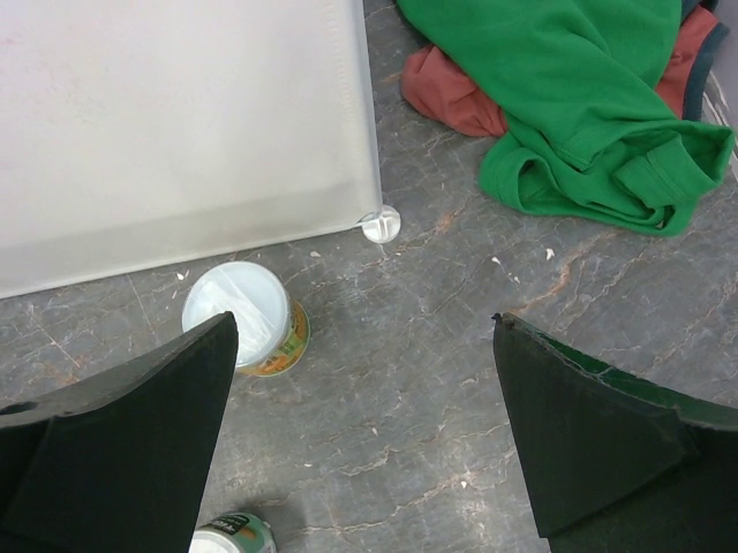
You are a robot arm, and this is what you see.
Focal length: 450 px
the point at (281, 537) distance from viewpoint = 34.3 centimetres
the point at (367, 389) distance from lens = 37.0 centimetres
dist the point at (322, 499) to the point at (121, 510) = 29.8 centimetres
